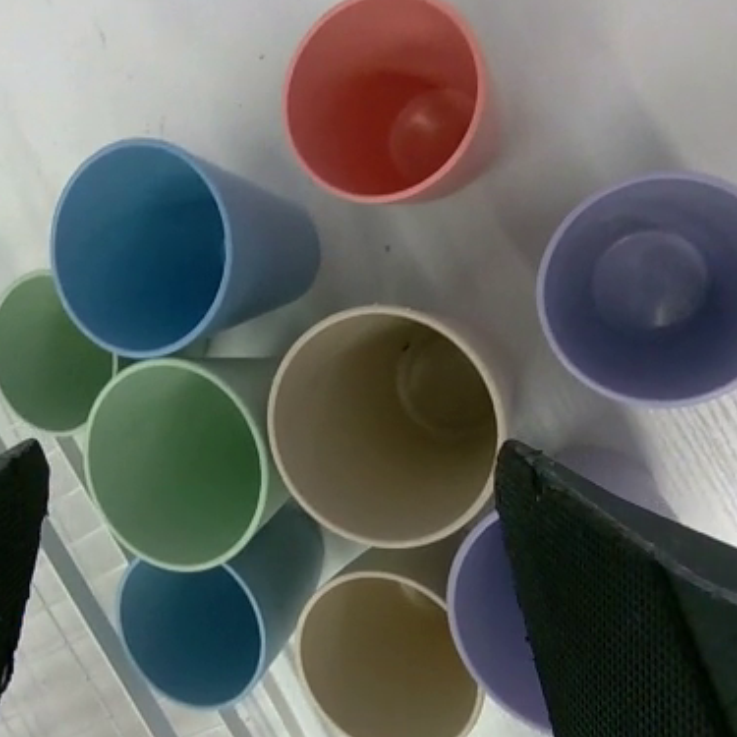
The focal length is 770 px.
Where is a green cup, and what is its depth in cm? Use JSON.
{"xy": [187, 482], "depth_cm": 36.7}
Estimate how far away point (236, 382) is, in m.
0.30
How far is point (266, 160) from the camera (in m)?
0.42
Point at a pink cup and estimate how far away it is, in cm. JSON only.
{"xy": [392, 118], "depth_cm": 38.2}
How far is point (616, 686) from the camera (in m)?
0.10
